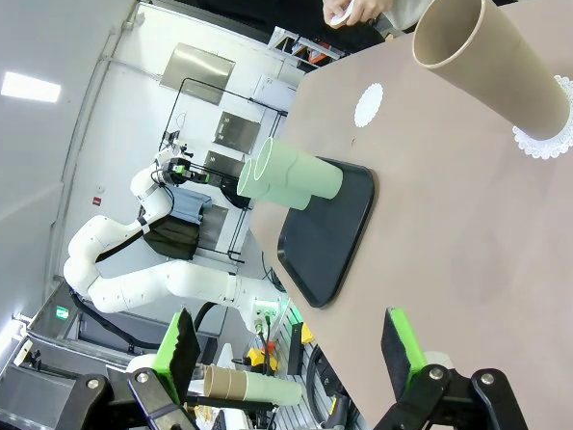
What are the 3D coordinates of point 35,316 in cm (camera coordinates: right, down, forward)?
(-305.1, 121.8, 334.2)

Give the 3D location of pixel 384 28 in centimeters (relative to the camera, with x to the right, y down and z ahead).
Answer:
(83.3, -158.3, 260.2)

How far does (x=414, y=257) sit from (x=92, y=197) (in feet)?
14.60

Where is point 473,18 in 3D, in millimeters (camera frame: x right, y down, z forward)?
(169, -178, 250)

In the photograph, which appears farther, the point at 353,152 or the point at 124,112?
the point at 124,112

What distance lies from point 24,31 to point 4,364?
3.39 metres

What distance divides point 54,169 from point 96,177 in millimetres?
710

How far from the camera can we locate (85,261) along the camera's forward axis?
95.5cm

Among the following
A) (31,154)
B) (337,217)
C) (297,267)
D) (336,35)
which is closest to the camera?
(337,217)

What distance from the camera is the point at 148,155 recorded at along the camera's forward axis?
161.01 inches

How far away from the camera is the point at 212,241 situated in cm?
451.7

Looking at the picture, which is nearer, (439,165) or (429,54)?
(429,54)

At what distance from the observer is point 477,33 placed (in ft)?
0.64

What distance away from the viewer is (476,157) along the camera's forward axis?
0.37 meters

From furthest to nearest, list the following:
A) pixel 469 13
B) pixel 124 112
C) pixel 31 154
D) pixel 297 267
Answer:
pixel 124 112, pixel 31 154, pixel 297 267, pixel 469 13

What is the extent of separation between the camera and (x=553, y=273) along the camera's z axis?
0.24 metres

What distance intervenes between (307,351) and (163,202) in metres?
0.71

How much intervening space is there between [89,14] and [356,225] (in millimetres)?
3371

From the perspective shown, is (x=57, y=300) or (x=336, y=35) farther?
(x=57, y=300)

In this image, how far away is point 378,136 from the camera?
59.3 cm

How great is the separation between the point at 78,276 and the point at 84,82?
3269 mm

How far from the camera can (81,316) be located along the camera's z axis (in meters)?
4.46

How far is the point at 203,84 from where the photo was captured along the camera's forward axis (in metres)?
4.10
